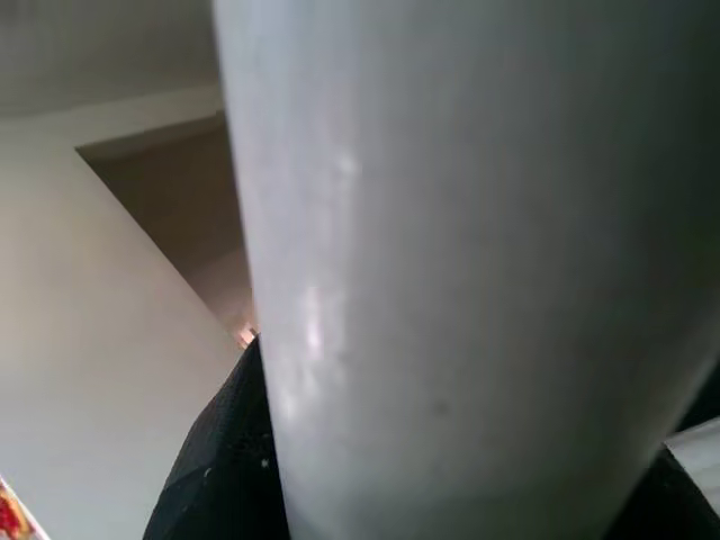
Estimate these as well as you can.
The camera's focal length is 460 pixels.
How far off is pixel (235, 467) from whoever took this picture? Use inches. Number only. 2.4
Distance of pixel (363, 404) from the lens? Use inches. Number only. 2.2
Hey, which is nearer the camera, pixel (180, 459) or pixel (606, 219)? pixel (606, 219)
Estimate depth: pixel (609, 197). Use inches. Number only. 1.6
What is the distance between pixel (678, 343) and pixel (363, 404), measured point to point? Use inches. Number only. 1.4
